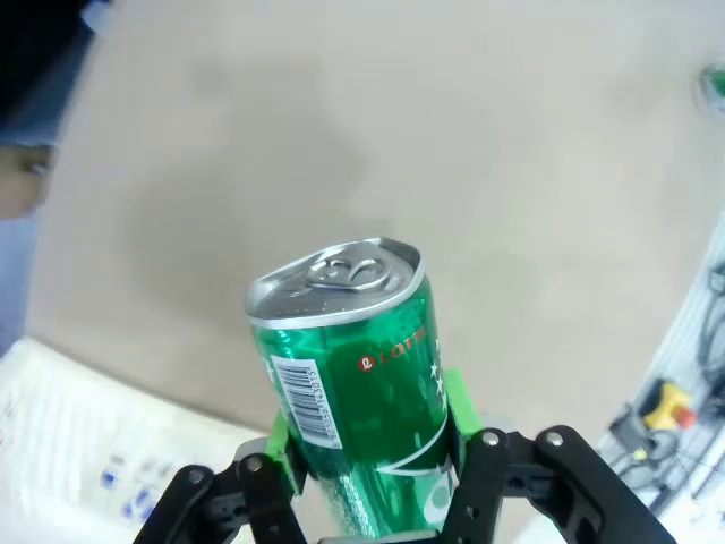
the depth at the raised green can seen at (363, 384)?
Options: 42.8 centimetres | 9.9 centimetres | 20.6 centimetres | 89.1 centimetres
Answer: 9.9 centimetres
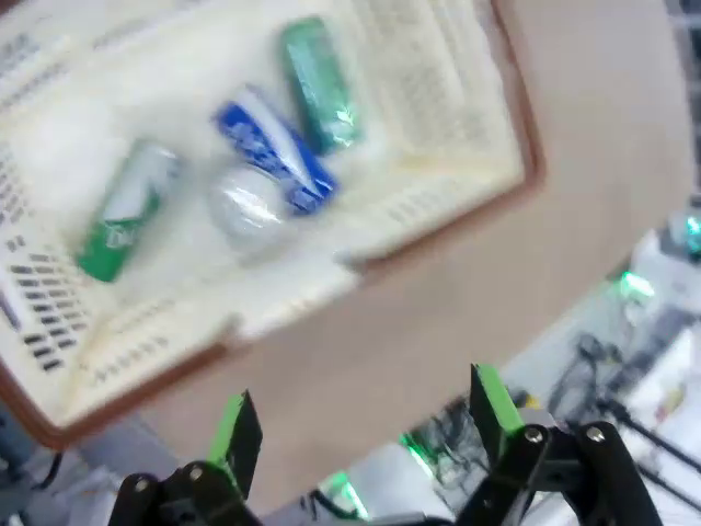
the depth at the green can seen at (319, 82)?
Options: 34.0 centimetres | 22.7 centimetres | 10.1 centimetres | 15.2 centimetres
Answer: 34.0 centimetres
